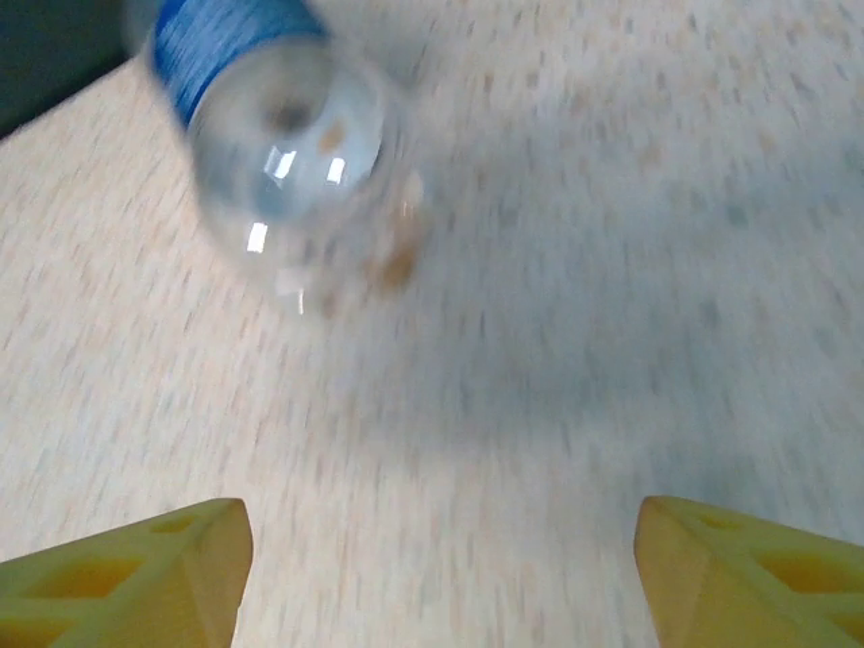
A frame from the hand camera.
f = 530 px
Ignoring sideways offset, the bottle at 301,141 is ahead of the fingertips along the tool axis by 0.074 meters.
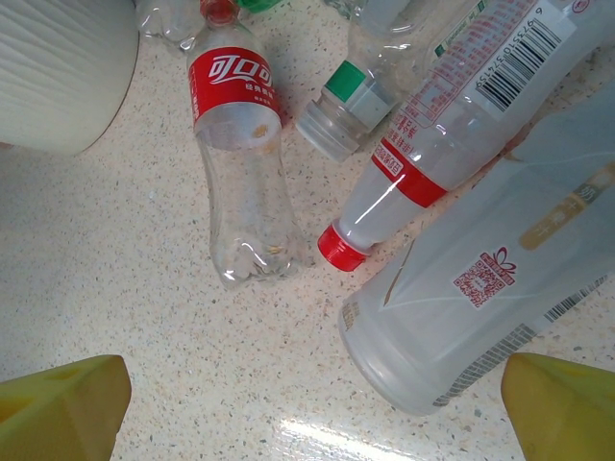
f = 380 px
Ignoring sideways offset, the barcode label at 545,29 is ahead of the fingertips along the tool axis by 0.109 meters.
